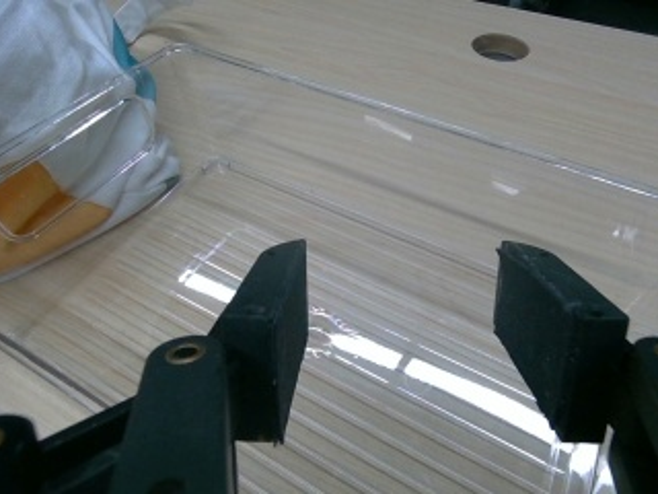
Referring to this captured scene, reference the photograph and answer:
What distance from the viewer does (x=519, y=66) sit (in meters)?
0.35

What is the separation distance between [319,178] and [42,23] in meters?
0.15

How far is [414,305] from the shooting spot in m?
0.22

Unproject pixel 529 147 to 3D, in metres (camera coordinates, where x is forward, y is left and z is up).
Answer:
(0.291, -0.135, 0.067)

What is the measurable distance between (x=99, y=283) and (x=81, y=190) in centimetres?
5.0

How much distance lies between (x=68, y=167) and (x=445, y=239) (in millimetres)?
197

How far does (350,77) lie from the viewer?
0.35 meters

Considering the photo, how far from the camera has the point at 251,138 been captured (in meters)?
0.31

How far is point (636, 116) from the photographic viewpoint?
306 mm

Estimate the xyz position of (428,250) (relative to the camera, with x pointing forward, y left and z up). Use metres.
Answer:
(0.241, -0.055, -0.002)

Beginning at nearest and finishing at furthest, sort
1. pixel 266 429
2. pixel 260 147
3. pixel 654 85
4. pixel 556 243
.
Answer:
pixel 266 429, pixel 556 243, pixel 260 147, pixel 654 85

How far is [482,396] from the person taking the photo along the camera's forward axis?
0.620 ft

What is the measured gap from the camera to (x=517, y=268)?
0.09m

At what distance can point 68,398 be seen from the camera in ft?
0.67

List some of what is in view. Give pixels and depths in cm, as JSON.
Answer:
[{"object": "empty bin", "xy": [547, 171], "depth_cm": 27.5}]

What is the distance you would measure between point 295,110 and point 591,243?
21.8 cm

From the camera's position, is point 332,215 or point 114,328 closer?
point 114,328

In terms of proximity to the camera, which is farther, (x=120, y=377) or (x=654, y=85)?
(x=654, y=85)
